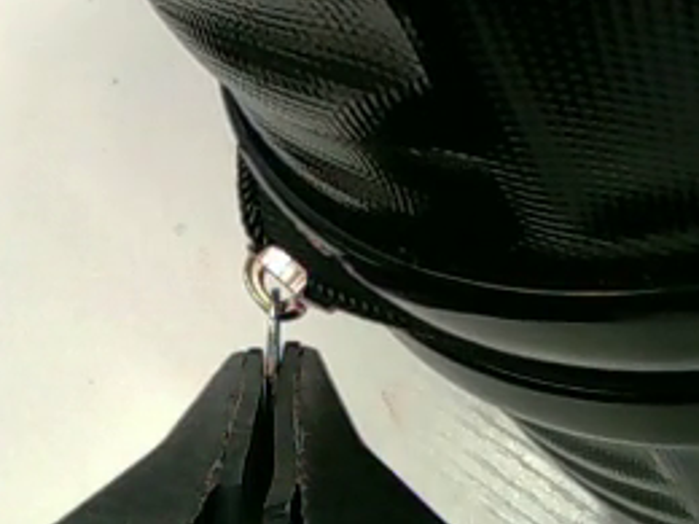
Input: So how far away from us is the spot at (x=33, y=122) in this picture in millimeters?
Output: The distance from the camera to the spot at (x=33, y=122) is 389 mm.
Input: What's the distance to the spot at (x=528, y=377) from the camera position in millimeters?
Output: The camera's distance to the spot at (x=528, y=377) comes out to 134 mm.
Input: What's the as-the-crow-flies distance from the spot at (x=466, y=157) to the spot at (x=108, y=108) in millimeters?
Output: Measured in 3D, the distance from the spot at (x=466, y=157) to the spot at (x=108, y=108) is 282 mm.
